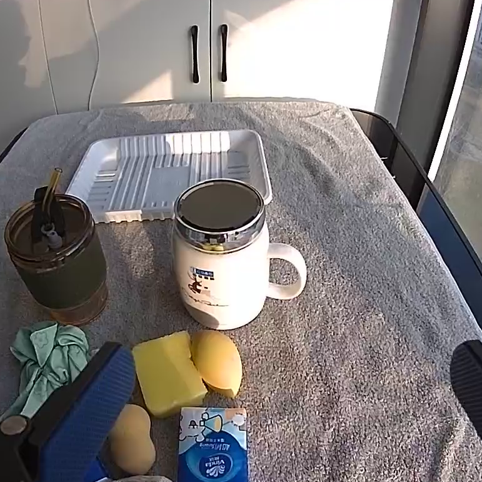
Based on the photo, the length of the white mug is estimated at 13.3 centimeters.
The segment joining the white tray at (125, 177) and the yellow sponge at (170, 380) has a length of 35.4 centimeters.
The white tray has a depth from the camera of 53.4 centimeters.
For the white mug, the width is 9.2 centimeters.
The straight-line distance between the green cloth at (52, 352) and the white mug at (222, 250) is 18.0 centimeters.
